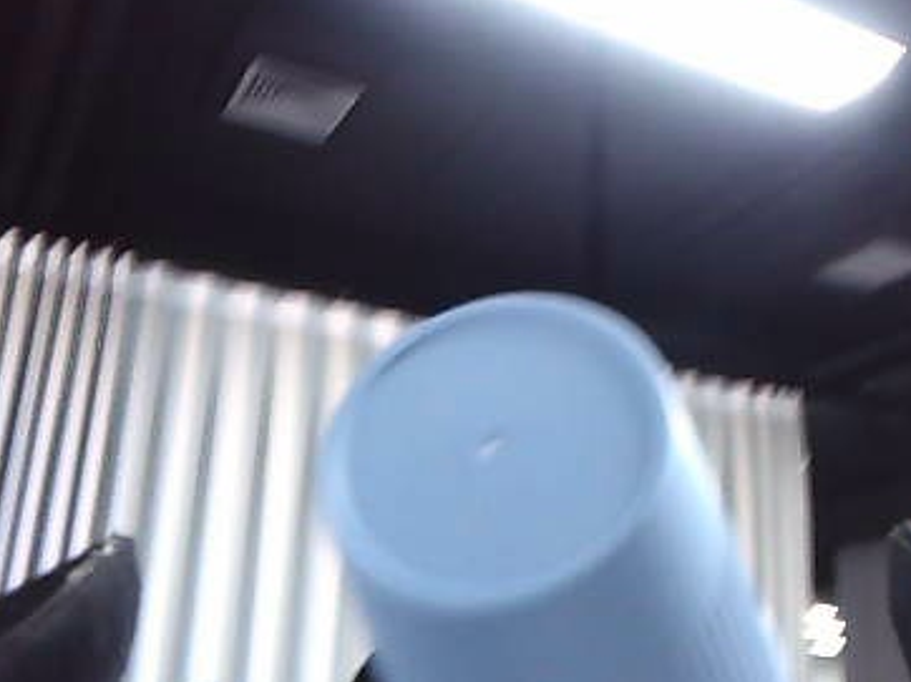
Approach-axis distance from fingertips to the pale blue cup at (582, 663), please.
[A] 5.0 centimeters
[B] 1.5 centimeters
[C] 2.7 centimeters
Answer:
B
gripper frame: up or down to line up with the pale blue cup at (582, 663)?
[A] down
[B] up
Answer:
A
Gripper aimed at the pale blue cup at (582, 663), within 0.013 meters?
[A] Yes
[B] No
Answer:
B
